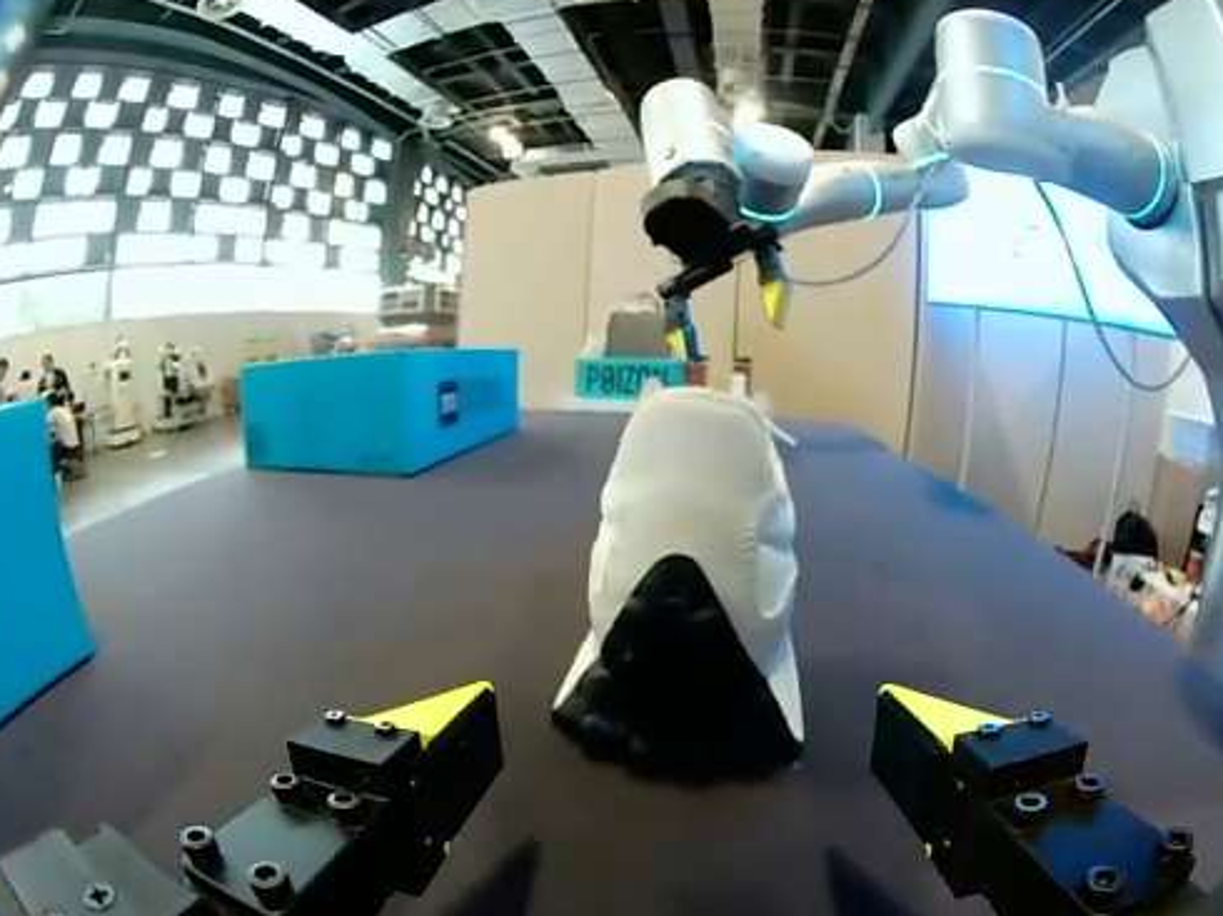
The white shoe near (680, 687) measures 2.5 inches across.
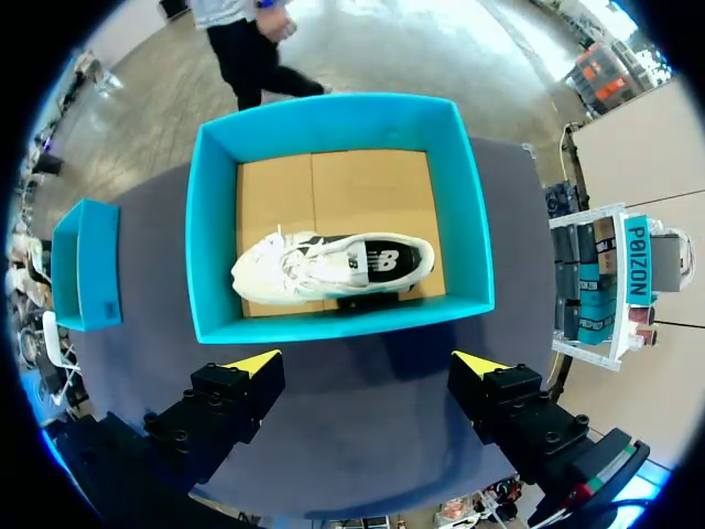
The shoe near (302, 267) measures 3.0 inches across.
